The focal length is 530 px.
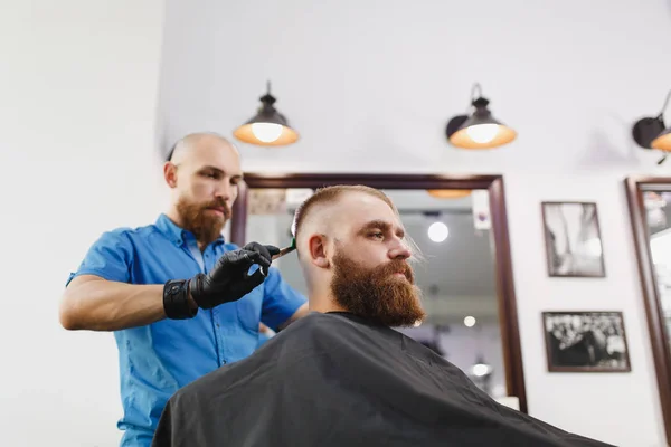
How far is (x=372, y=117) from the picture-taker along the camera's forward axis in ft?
9.32

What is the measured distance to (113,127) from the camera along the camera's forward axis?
7.90 ft

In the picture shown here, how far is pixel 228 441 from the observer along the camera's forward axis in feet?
3.46

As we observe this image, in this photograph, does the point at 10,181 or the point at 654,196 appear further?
the point at 654,196

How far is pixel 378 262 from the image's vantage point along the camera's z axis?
1464mm

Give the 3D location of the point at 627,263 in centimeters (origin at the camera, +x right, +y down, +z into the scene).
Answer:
(150, 20, 270)

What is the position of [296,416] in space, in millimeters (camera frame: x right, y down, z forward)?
(-78, 388, 1058)

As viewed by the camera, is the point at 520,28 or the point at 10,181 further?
the point at 520,28

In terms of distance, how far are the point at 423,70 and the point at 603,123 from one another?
3.42 feet

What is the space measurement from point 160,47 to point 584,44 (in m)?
2.39

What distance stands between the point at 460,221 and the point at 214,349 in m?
1.64

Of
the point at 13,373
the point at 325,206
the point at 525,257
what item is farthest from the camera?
the point at 525,257

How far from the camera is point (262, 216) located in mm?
2670

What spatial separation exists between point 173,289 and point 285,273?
4.93 feet

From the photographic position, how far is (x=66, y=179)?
2316 mm

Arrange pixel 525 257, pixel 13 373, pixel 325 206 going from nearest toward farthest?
pixel 325 206 → pixel 13 373 → pixel 525 257

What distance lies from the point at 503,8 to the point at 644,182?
1297 mm

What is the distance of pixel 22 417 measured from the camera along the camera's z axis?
206 centimetres

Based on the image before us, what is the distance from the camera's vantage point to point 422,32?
3.04 m

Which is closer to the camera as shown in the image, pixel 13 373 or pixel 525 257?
pixel 13 373

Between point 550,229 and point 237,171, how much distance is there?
1676 mm

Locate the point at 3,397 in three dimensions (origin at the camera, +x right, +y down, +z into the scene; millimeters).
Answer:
(-1312, 688, 2080)

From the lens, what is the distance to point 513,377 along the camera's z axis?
8.17 feet
